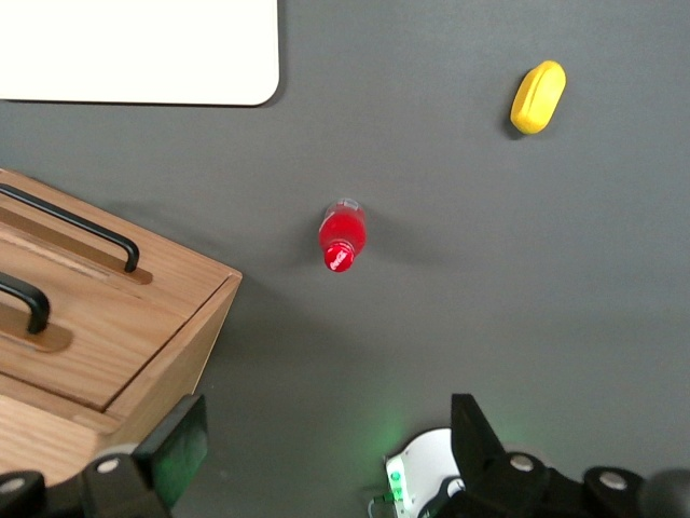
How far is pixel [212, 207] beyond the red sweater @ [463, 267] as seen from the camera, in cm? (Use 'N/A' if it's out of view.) N/A
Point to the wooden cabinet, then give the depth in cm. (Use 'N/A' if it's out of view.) [98, 325], 34.7 cm
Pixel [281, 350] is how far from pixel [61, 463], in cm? around 36.1 cm
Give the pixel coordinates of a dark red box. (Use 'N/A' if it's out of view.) N/A
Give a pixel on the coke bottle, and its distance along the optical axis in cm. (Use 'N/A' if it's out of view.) [341, 237], 42.5 cm
